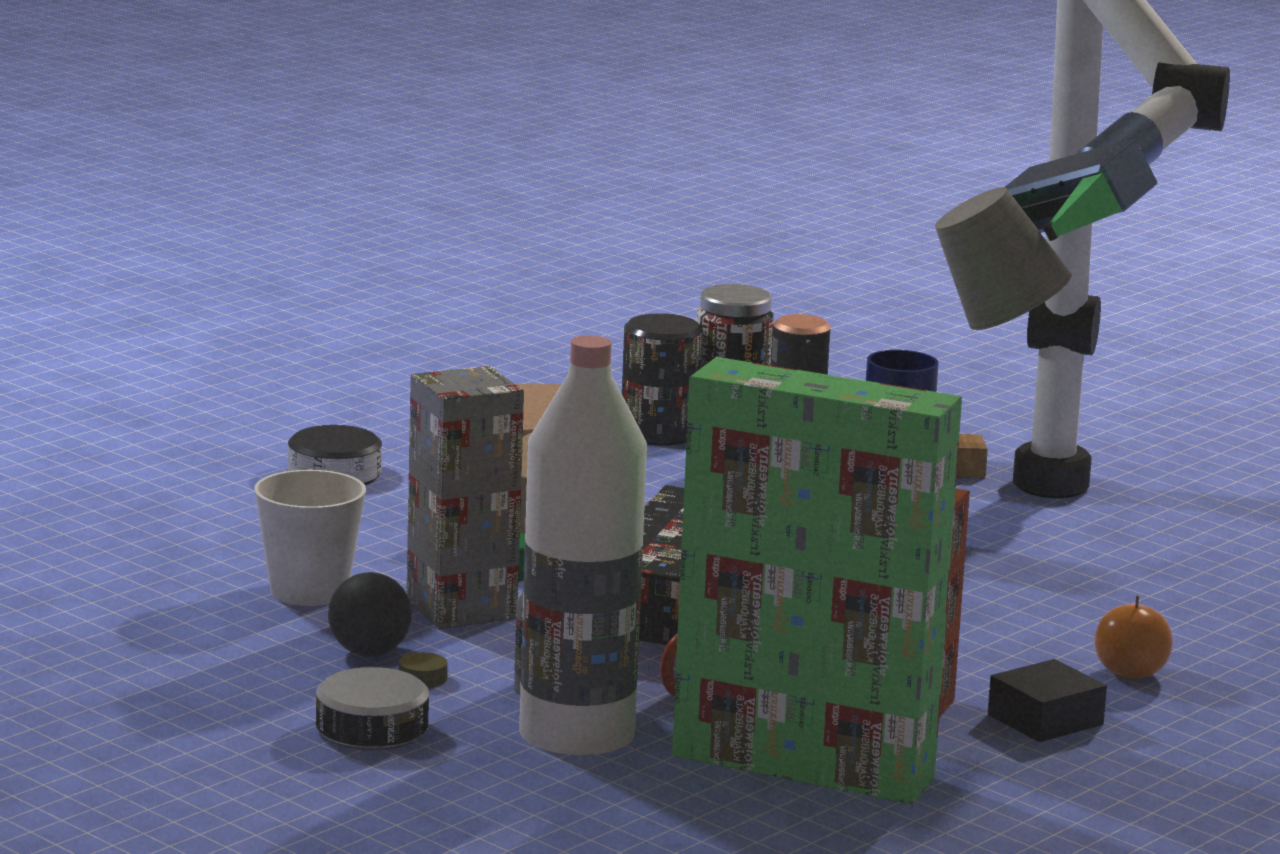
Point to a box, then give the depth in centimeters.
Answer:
(464, 495), 283.4 centimeters

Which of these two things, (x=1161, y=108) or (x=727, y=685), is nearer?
(x=727, y=685)

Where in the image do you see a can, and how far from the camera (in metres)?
[660,373], 3.288 metres

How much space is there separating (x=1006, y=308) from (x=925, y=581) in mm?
337

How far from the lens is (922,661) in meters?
2.541

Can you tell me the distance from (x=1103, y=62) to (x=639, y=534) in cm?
249.1

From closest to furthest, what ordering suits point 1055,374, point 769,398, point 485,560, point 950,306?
point 769,398 → point 485,560 → point 1055,374 → point 950,306

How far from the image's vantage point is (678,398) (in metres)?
3.300

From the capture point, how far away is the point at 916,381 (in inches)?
125.87

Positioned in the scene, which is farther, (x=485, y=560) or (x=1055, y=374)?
(x=1055, y=374)

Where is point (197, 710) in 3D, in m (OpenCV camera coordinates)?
(-0.338, 0.216, 2.690)

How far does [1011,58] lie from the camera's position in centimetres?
494.4

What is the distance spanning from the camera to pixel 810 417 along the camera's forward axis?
2519 millimetres

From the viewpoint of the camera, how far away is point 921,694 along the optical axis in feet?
8.372

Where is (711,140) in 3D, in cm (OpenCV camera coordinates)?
(9.0, -36.0, 443.3)

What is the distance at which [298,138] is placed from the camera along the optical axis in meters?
4.361

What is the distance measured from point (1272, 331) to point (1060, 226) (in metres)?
1.025

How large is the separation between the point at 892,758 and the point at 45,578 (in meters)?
0.779

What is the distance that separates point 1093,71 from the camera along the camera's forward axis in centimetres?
306.1
